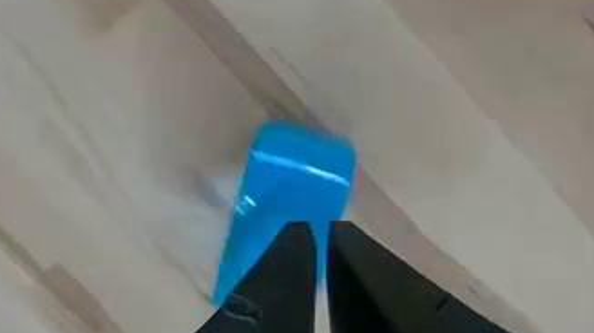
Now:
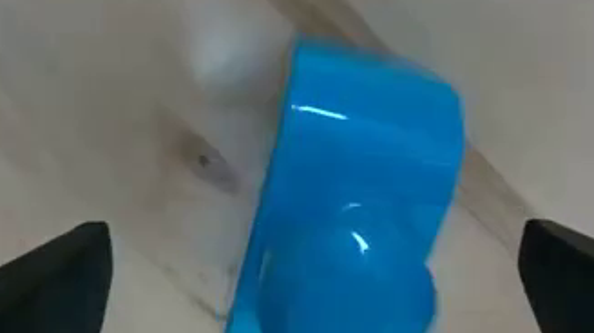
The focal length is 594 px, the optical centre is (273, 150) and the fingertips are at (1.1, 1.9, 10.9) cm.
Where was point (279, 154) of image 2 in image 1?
[246, 187]
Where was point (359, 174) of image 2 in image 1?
[293, 195]
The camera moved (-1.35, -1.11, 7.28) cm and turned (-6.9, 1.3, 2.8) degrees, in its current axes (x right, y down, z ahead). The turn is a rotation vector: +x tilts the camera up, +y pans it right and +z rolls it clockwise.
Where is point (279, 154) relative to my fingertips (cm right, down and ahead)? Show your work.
Match in image 1: (246, 187)
Lens distortion: small
Corrected for the turn = (246, 187) rotated by (6.9, -1.3, -2.8) degrees = (233, 117)
Parallax in x = 233 - 279 = -46 px
Pixels from centre = 233 - 273 = -40 px
Depth = (focal length × move right - pixels from centre × move ahead) / parallax = (594 × (-1.35) - (-40) × 7.28) / (-46) = (-801.9 - (-291.2)) / (-46) = -510.7 / (-46) = 11.1 cm
Right of the camera = (x - centre x) × depth / focal length = (279 - 273) × 11.1 / 594 = 0.1 cm
Down from the camera = (y - centre y) × depth / focal length = (154 - 150) × 11.1 / 594 = 0.1 cm
From the fingertips = (right, down, depth) - fingertips = (0.1, 0.1, 11.1) - (1.1, 1.9, 10.9) = (-1.0, -1.8, 0.2) cm
Is that point where the fingertips would close? maybe
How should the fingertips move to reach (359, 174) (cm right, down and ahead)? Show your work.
Match in image 1: (293, 195)
Lens distortion: small
Corrected for the turn = (293, 195) rotated by (6.9, -1.3, -2.8) degrees = (280, 123)
Parallax in x = 280 - 359 = -79 px
Pixels from centre = 280 - 273 = 7 px
Depth = (focal length × move right - pixels from centre × move ahead) / parallax = (594 × (-1.35) - 7 × 7.28) / (-79) = (-801.9 - 50.96) / (-79) = -852.86 / (-79) = 10.8 cm
Right of the camera = (x - centre x) × depth / focal length = (359 - 273) × 10.8 / 594 = 1.6 cm
Down from the camera = (y - centre y) × depth / focal length = (174 - 150) × 10.8 / 594 = 0.4 cm
From the fingertips = (right, down, depth) - fingertips = (1.6, 0.4, 10.8) - (1.1, 1.9, 10.9) = (0.5, -1.5, -0.1) cm
Is that point where the fingertips would close? maybe
